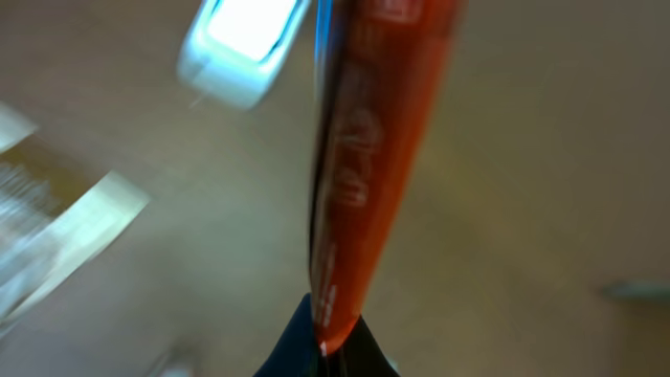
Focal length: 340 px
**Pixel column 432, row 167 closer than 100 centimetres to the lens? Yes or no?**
Yes

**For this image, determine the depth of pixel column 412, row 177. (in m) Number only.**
0.497

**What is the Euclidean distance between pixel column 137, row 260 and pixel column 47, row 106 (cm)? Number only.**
16.7

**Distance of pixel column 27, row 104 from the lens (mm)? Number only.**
309

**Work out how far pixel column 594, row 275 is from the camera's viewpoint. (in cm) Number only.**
65.0

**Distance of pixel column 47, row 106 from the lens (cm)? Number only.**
31.6

